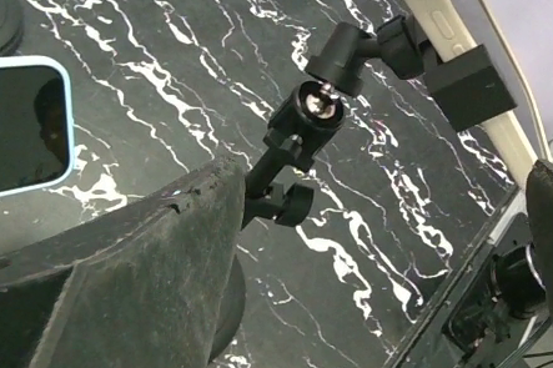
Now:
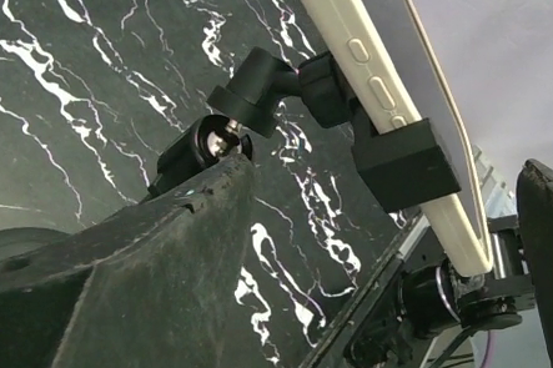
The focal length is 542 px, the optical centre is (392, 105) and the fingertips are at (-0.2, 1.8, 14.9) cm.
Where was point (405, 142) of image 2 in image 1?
[464, 65]
